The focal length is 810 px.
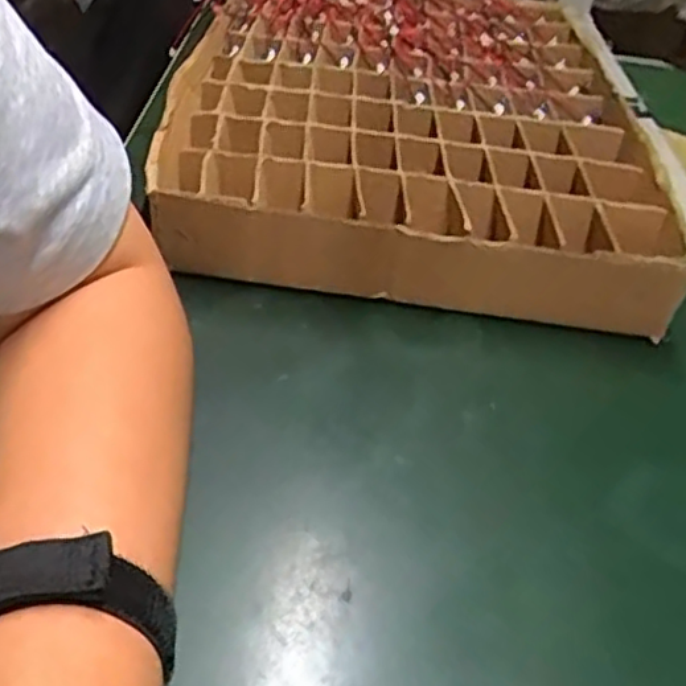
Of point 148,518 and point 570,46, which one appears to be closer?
point 148,518

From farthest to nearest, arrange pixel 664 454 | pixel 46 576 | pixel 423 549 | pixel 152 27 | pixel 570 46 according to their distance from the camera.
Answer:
pixel 152 27, pixel 570 46, pixel 664 454, pixel 423 549, pixel 46 576

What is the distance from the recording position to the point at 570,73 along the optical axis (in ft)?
2.066

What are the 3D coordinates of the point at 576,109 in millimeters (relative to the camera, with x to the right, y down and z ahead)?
(163, -164, 590)

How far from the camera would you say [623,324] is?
473 millimetres

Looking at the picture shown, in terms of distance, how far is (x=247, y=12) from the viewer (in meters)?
0.699

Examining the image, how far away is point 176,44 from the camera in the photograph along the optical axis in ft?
2.606

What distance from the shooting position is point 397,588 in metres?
0.322

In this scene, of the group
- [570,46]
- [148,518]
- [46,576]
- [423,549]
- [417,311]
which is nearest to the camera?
[46,576]

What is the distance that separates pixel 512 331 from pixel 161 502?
0.257 meters

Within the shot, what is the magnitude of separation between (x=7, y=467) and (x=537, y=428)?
0.251 metres

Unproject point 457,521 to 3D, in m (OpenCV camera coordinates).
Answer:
(0.050, 0.078, 0.356)

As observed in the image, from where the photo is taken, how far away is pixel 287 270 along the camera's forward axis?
0.460 metres

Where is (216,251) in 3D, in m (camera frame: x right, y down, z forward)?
(-0.072, -0.051, 0.454)

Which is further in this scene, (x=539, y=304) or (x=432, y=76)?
(x=432, y=76)

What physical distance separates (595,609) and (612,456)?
0.311 feet

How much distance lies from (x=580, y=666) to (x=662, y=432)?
161mm

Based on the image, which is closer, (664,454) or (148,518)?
(148,518)

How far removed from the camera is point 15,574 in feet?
0.773

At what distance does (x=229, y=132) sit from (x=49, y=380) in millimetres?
271

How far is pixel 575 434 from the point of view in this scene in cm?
41.3

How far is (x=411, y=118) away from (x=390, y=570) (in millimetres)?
336

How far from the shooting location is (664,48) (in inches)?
42.61
